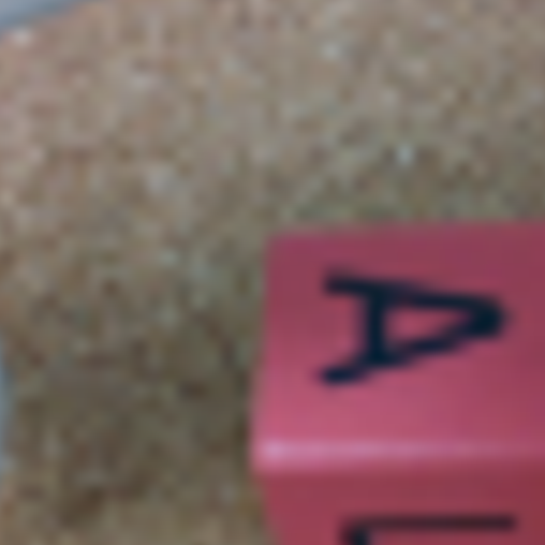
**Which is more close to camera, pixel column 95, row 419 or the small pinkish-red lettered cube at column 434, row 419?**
The small pinkish-red lettered cube at column 434, row 419 is closest.

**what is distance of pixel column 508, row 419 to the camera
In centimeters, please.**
16.5 centimeters from the camera.

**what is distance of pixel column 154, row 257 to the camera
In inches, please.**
Estimated at 9.3 inches.

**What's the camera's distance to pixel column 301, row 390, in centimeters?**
Roughly 17.0 centimeters.

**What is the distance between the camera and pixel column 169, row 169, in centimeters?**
I'd estimate 24.7 centimeters.

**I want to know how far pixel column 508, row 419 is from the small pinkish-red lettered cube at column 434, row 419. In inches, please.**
0.3 inches

